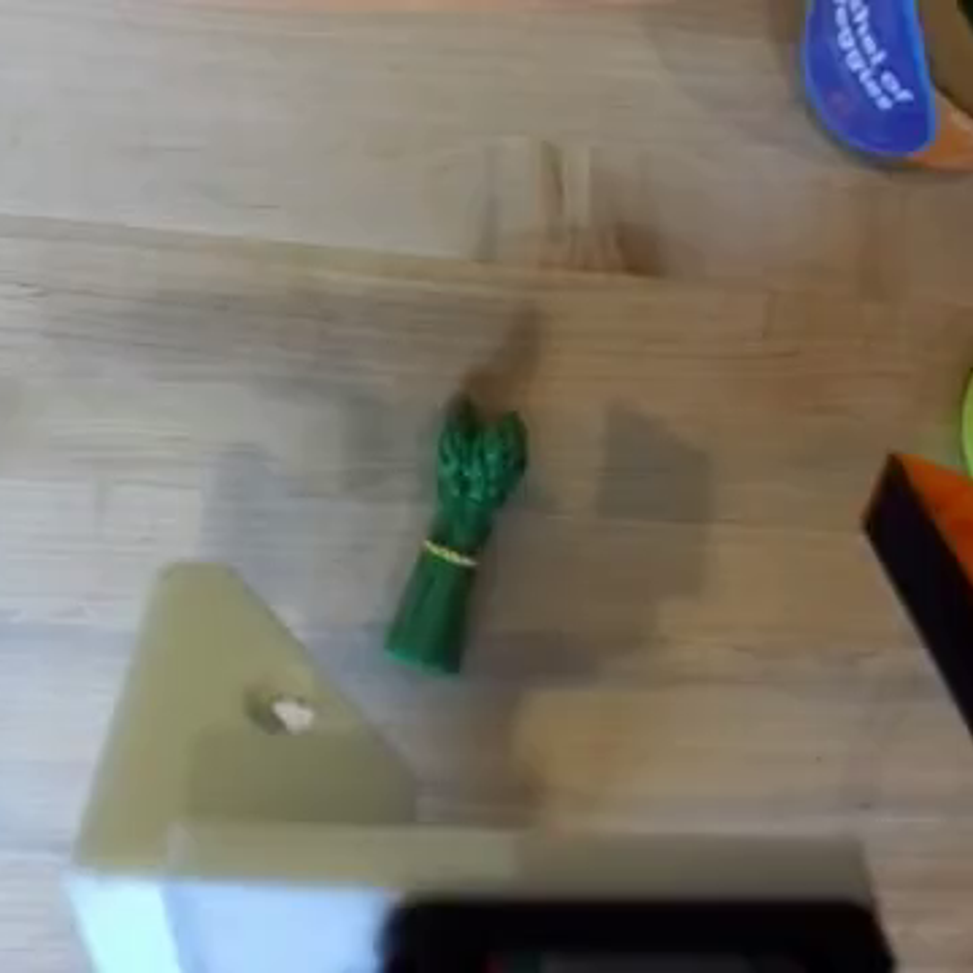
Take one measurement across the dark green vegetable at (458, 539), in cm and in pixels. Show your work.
Real size ≈ 9.4 cm
Edges: (425, 669), (490, 418)
Apparent size = √((490 − 425)² + (669 − 418)²) = 259 px
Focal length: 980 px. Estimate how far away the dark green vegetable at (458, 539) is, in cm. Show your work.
Distance = focal length × real size / apparent size = 980 × 9.4 / 259 = 35.6 cm
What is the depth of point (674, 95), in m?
0.386
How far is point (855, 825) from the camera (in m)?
0.397
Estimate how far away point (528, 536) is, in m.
0.377
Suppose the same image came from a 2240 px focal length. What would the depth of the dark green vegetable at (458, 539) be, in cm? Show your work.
Distance = focal length × real size / apparent size = 2240 × 9.4 / 259 = 81.3 cm
